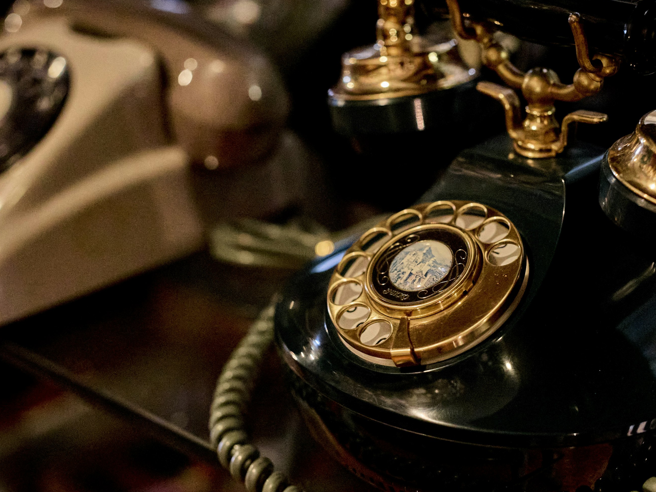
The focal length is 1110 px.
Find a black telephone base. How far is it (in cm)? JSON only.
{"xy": [538, 368], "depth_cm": 39.6}
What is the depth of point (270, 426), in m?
0.492
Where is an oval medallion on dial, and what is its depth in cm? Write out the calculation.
Location: (420, 264)
Opposite edges: (373, 287), (466, 242)
Size in the image = sqrt((466 - 373)^2 + (287 - 242)^2) = 103 px
True size: about 4.1 cm
Distance from the camera = focal length * true size / size in the image = 1110 * 4.1 / 103 = 44.2 cm
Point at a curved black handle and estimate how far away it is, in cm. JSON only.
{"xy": [548, 8], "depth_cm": 41.9}
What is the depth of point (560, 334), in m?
0.403
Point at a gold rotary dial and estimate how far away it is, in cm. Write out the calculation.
Location: (426, 283)
Opposite edges: (335, 327), (522, 240)
Size in the image = sqrt((522 - 335)^2 + (327 - 240)^2) = 206 px
True size: about 7.9 cm
Distance from the camera = focal length * true size / size in the image = 1110 * 7.9 / 206 = 42.6 cm
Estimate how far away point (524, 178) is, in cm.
44.2
